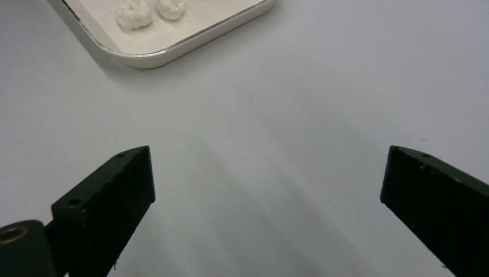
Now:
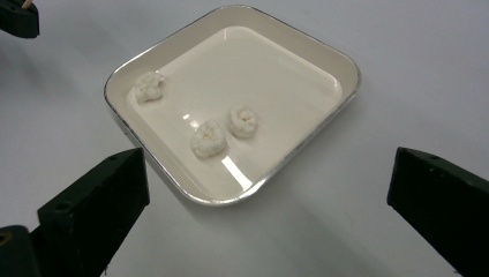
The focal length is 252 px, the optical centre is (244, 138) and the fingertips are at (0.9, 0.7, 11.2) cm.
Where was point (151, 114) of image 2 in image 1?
out of view
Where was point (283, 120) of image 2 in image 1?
[210, 13]
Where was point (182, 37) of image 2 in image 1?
out of view
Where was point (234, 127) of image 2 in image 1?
[161, 6]
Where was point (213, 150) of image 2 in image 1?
[137, 21]
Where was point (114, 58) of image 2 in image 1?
out of view
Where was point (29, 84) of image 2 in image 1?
out of view
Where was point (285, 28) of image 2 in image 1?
out of view
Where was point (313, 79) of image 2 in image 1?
out of view
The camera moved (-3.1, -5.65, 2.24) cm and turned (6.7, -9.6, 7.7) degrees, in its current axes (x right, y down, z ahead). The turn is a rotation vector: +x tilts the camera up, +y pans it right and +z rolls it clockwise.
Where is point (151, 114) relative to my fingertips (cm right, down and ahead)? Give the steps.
In image 1: out of view, so can't triangulate
Depth by eye ~ 19.1 cm
Right of the camera = (x - centre x) * depth / focal length = (151 - 244) * 19.1 / 252 = -7.0 cm
Down from the camera = (y - centre y) * depth / focal length = (114 - 138) * 19.1 / 252 = -1.8 cm
Offset = (right, down, depth) - fingertips = (-7.0, -1.8, 19.1) - (0.9, 0.7, 11.2) = (-7.9, -2.5, 7.9) cm
Would closing now pinch that exact spot? no
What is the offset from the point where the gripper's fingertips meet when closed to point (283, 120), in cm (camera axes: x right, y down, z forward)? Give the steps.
In image 1: (210, 13)
Lens distortion: small
Without the rotation = (210, 13) rotated by (-6.7, 9.6, -7.7) degrees = (239, 52)
Disparity in y = 52 - 120 = -68 px
Pixels from centre = 52 - 138 = -86 px
Depth = (focal length * move down - pixels from centre * move ahead) / disparity = (252 * (-5.65) - (-86) * 2.24) / (-68) = (-1423.8 - (-192.64)) / (-68) = -1231.16 / (-68) = 18.1 cm
Right of the camera = (x - centre x) * depth / focal length = (283 - 244) * 18.1 / 252 = 2.8 cm
Down from the camera = (y - centre y) * depth / focal length = (120 - 138) * 18.1 / 252 = -1.3 cm
Offset = (right, down, depth) - fingertips = (2.8, -1.3, 18.1) - (0.9, 0.7, 11.2) = (1.9, -2.0, 6.9) cm
Would closing now pinch that exact spot? no
